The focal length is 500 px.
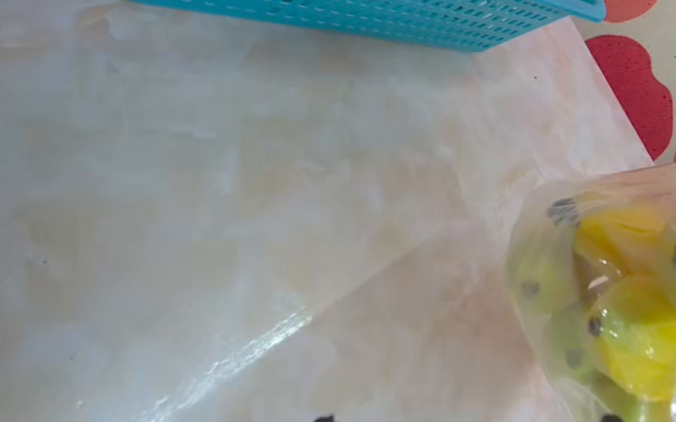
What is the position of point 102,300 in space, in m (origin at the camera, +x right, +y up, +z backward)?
(-0.079, -0.028, -0.210)

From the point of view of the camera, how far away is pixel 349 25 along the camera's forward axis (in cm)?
30.7

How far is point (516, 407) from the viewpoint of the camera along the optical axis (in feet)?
0.961

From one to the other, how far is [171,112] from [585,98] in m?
0.441

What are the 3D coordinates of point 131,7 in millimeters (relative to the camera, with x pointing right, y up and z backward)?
(-92, 90, -258)

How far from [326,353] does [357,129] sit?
0.123 meters

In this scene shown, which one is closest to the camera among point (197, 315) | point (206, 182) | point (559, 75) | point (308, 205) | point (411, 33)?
point (197, 315)

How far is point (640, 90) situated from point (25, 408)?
2.230ft

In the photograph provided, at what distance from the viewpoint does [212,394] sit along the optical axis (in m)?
0.216

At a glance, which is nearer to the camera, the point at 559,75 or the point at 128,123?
the point at 128,123

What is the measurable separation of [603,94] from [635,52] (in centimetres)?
11.5

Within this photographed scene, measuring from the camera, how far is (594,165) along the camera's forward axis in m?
0.463

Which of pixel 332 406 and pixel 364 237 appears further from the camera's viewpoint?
pixel 364 237

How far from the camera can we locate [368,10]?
0.952ft

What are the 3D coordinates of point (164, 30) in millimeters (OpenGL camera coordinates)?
(-79, 82, -262)

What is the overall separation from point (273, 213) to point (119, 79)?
8.3cm

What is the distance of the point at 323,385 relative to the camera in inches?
9.42

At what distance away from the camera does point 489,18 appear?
1.072 ft

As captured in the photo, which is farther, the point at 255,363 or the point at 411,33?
the point at 411,33

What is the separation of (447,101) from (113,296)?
0.244 meters

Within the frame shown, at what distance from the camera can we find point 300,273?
253 mm

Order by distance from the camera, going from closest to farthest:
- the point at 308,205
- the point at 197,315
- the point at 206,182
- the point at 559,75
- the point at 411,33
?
the point at 197,315 → the point at 206,182 → the point at 308,205 → the point at 411,33 → the point at 559,75

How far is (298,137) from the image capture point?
0.280 m
